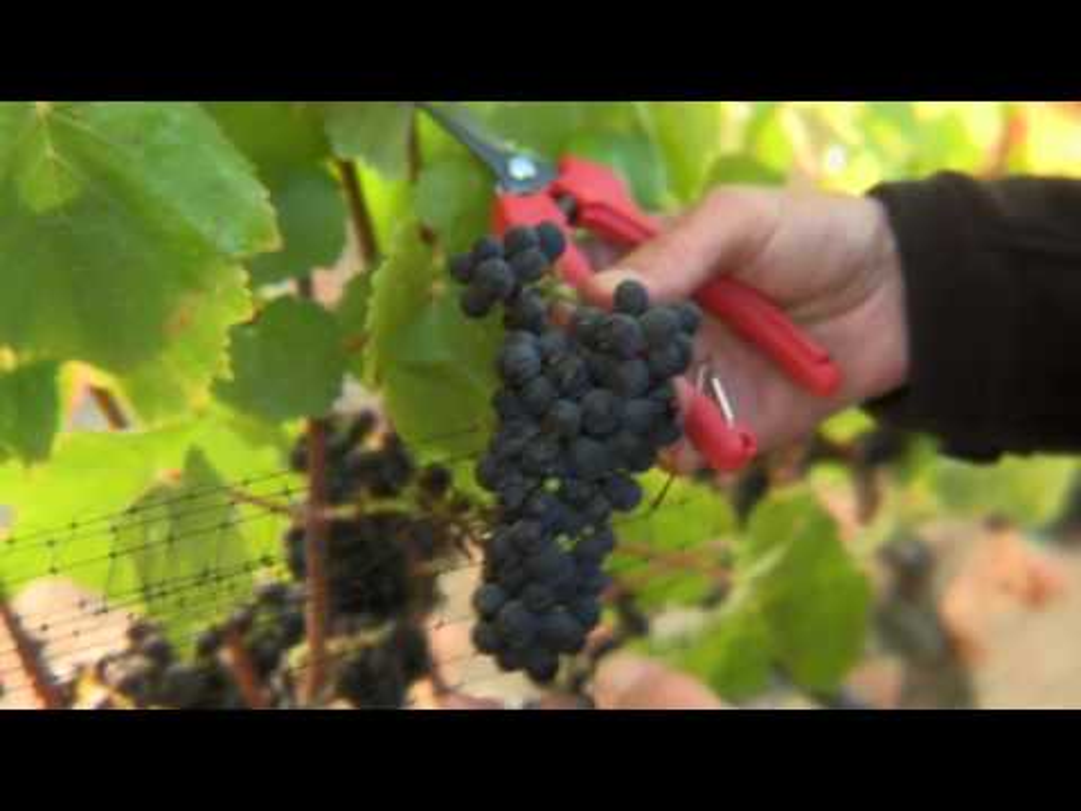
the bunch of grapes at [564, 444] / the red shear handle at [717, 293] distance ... 18.1cm.
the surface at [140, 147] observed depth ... 69.3cm.
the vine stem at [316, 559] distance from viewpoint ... 78.3cm.
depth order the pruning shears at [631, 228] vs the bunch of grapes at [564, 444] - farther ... The pruning shears.
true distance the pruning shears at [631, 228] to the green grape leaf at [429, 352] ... 12.1cm.
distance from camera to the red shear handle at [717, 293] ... 85.6cm.
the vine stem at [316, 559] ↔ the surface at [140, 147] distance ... 17.0cm.
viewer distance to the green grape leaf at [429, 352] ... 75.2cm.
